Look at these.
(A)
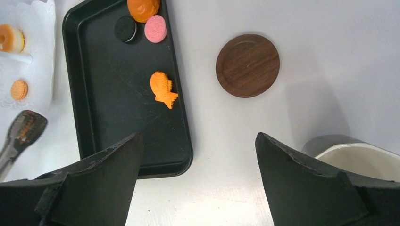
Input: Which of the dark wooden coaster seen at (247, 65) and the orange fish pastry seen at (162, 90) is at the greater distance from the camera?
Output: the orange fish pastry
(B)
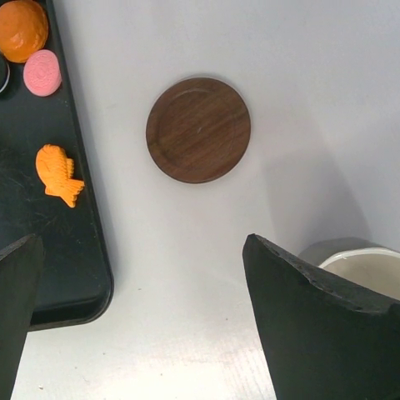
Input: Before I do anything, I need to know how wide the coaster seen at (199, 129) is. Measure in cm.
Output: It measures about 8.9cm.
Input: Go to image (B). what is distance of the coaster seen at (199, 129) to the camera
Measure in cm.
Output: It's about 30.2cm away.
